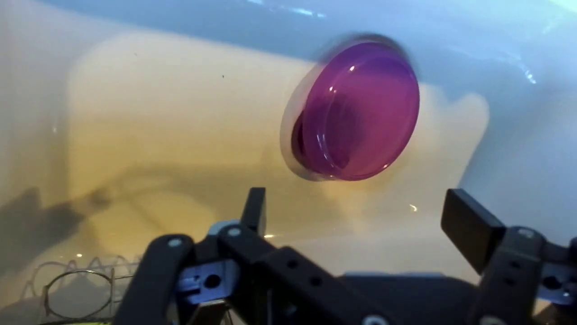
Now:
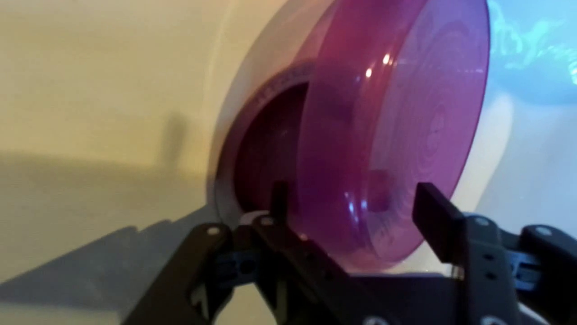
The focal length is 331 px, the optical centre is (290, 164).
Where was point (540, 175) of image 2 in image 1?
[515, 146]
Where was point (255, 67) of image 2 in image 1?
[299, 105]
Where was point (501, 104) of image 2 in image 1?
[471, 100]
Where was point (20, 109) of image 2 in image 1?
[237, 124]
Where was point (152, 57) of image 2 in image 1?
[266, 107]
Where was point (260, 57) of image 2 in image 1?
[301, 101]
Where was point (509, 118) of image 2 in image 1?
[483, 108]
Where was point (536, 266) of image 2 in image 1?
on the gripper
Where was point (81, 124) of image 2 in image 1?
[249, 127]
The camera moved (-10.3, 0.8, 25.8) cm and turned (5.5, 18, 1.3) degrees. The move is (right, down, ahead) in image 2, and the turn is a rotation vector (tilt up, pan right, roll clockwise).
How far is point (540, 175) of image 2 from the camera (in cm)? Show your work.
Match in image 1: (515, 146)
Lens distortion: small
Corrected for the turn = (515, 146) rotated by (-5.5, -18, -1.3) degrees = (386, 175)
Shift in x = 386 - 540 = -154 px
Pixels from centre = 386 - 290 = 96 px
Depth = (focal length * move right - pixels from centre * move ahead) / shift = (331 * (-10.3) - 96 * 25.8) / (-154) = (-3409.3 - 2476.8) / (-154) = -5886.1 / (-154) = 38.2 cm
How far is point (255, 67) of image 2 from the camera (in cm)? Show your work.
Match in image 1: (299, 105)
Lens distortion: small
Corrected for the turn = (299, 105) rotated by (-5.5, -18, -1.3) degrees = (192, 137)
Shift in y = 137 - 67 = 70 px
Pixels from centre = 137 - 164 = -27 px
Depth = (focal length * move down - pixels from centre * move ahead) / shift = (331 * 0.8 - (-27) * 25.8) / 70 = (264.8 - (-696.6)) / 70 = 961.4 / 70 = 13.7 cm
